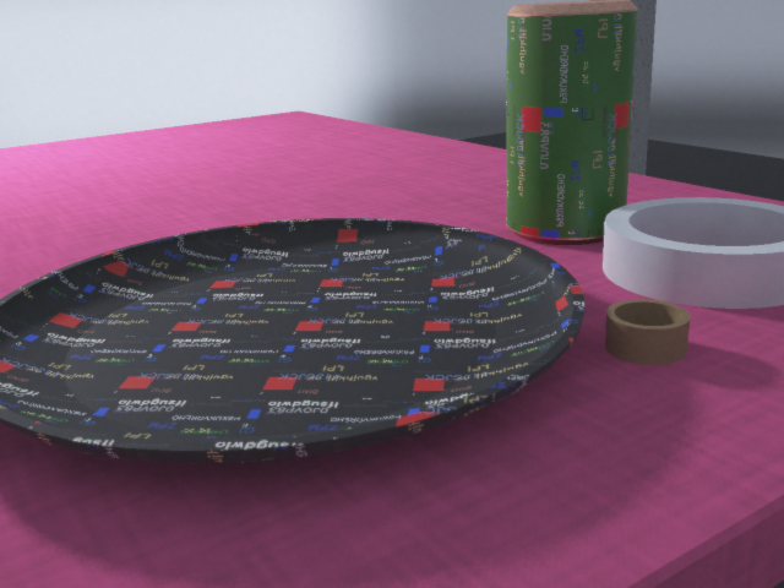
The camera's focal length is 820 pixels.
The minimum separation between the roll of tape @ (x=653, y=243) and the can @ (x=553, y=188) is 1.4 centimetres.
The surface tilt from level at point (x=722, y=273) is 90°.
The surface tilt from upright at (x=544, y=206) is 0°.
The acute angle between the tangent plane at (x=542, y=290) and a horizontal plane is 28°.
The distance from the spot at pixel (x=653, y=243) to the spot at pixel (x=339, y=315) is 13.9 centimetres.
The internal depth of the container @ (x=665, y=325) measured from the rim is 1.1 centimetres.
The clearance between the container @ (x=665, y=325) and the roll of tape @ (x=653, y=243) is 3.7 centimetres.
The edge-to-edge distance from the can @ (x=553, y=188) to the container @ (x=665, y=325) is 11.7 centimetres.
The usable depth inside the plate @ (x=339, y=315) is 1.5 centimetres.
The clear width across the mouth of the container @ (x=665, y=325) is 2.4 centimetres.
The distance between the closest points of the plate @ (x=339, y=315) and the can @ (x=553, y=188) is 4.9 centimetres.
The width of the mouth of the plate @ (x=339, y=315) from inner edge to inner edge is 22.9 centimetres.
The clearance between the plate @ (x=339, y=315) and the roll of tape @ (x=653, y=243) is 3.6 centimetres.
